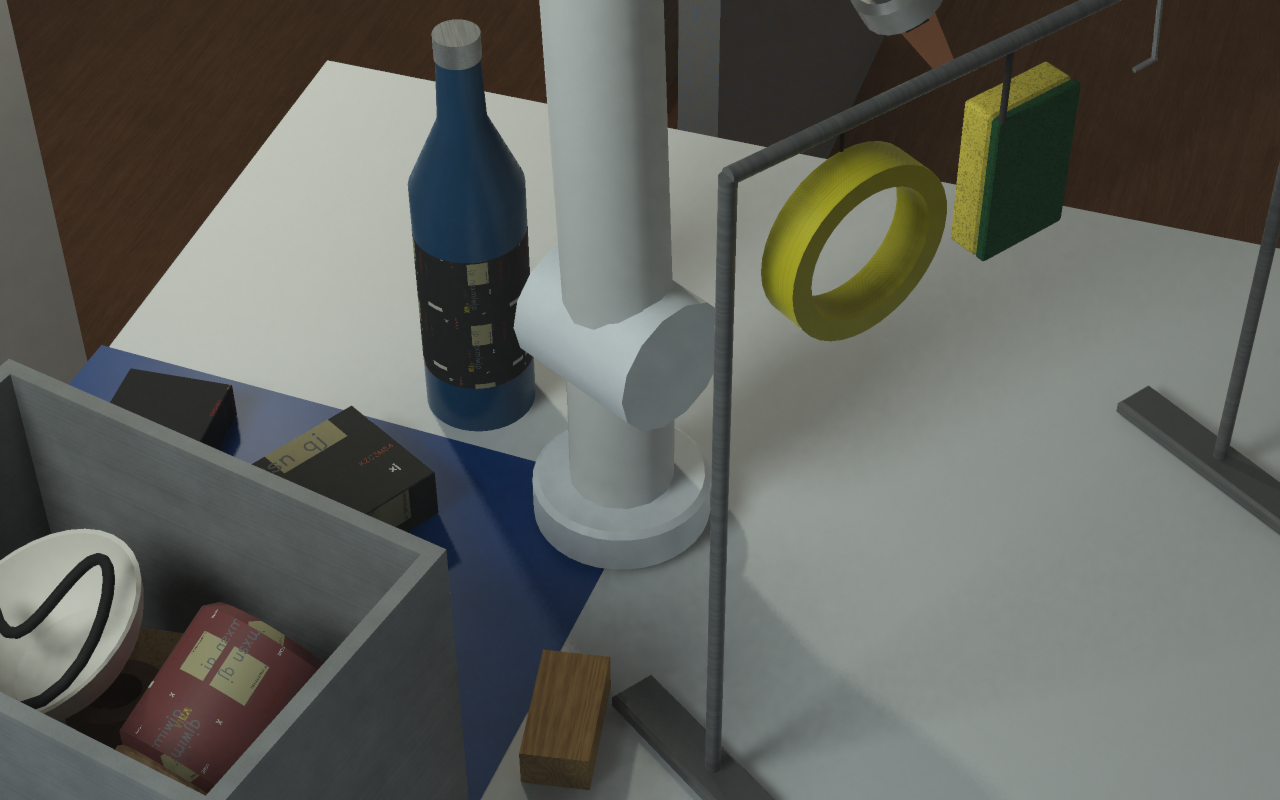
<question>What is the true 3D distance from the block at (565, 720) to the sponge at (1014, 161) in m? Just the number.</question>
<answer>0.43</answer>
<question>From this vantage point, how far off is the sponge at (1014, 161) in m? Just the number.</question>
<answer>1.21</answer>
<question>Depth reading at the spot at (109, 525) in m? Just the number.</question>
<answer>1.37</answer>
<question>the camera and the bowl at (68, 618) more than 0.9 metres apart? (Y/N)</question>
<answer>Y</answer>
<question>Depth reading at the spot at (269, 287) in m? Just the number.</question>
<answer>1.72</answer>
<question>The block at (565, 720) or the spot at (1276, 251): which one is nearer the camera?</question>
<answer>block at (565, 720)</answer>
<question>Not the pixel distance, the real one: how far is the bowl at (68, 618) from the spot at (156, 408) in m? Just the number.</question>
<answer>0.30</answer>
